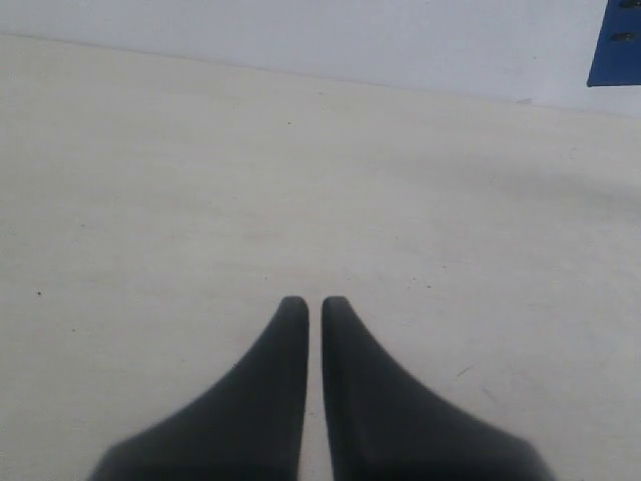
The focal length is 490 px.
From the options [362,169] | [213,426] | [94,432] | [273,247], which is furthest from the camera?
[362,169]

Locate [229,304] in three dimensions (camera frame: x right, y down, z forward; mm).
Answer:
(-60, 58, 331)

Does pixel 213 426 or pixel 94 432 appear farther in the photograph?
pixel 94 432

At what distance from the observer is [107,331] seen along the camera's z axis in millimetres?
297

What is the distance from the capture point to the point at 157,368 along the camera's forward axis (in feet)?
0.935

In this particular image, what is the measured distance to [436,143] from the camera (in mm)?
571

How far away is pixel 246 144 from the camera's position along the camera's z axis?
489mm

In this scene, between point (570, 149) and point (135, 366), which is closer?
point (135, 366)

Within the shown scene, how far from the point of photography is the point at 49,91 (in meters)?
0.494

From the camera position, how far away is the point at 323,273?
14.59 inches

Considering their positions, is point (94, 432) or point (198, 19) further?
point (198, 19)

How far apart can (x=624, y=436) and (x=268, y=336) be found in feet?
1.035

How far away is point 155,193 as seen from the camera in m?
0.404

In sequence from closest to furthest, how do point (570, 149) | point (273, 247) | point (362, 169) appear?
1. point (273, 247)
2. point (362, 169)
3. point (570, 149)

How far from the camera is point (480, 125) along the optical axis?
630 mm

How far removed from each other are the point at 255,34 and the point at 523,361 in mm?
467

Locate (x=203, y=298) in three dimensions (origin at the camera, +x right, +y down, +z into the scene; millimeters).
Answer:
(-77, 53, 330)

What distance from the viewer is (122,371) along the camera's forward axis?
279 mm

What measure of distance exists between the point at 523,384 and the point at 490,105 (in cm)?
46.1

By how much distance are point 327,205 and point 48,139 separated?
24.9 cm

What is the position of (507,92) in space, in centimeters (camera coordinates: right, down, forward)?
(26.1, -17.3, 68.6)

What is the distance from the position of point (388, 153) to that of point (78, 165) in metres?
0.300

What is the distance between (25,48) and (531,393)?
0.599 metres
